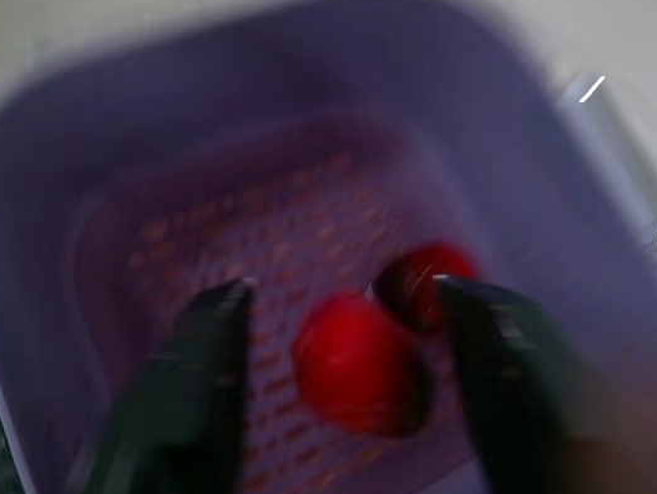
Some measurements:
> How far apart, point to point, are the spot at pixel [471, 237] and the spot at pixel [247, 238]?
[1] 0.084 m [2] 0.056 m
1
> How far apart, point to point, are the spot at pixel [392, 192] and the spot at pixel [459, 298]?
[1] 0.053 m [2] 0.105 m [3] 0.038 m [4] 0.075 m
2
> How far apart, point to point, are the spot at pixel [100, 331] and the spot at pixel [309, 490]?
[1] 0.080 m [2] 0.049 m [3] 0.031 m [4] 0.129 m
1
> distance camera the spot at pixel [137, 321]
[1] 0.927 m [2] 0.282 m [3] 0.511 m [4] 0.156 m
4
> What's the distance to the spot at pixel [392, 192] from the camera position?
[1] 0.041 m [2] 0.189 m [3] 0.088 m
2
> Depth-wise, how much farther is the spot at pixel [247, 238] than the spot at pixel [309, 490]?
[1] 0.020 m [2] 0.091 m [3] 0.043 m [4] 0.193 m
3
